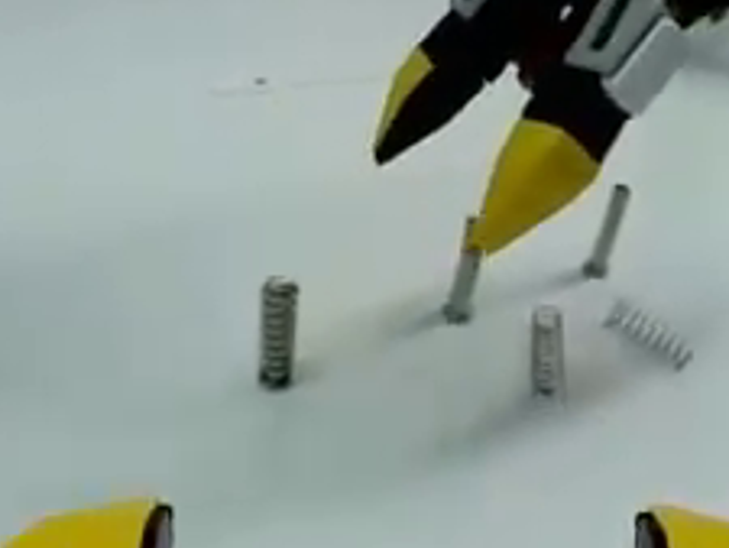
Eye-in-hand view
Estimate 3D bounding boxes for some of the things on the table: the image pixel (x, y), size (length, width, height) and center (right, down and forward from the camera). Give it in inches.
metal spring: [280, 296]; [0.6, 0.2, 2.2]; [-1.5, 1.2, 11.5] in

